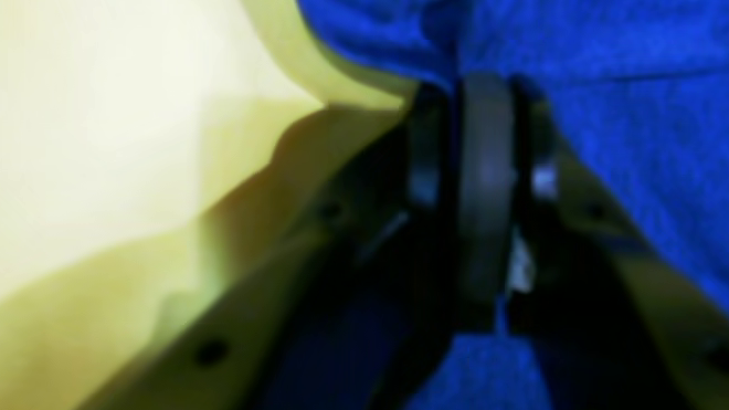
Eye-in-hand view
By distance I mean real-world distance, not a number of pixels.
(1) Quick check: how far is the spot at pixel (587, 45) from the spot at pixel (245, 250)? No need to be exact. Tell me briefly.
Solution: It's about 9 cm.
(2) Work out how far the spot at pixel (180, 121) is from the spot at pixel (303, 139). No need to be exact. Tell me briefly.
Solution: Estimated: 2 cm.
(3) am i right that the spot at pixel (514, 0) is further from camera than the spot at pixel (165, 0)
(Y/N)
Solution: Y
(4) What is the distance between the camera and the spot at pixel (180, 121)? No need to be exact. Tell me briefly.
Solution: About 11 cm from the camera.
(5) Camera-to-spot at pixel (587, 45) range? No need to be exact. Tell me briefly.
Solution: It's 13 cm away.
(6) The spot at pixel (272, 155) — depth? No need to be exact. Tell me briefly.
Solution: Roughly 12 cm.
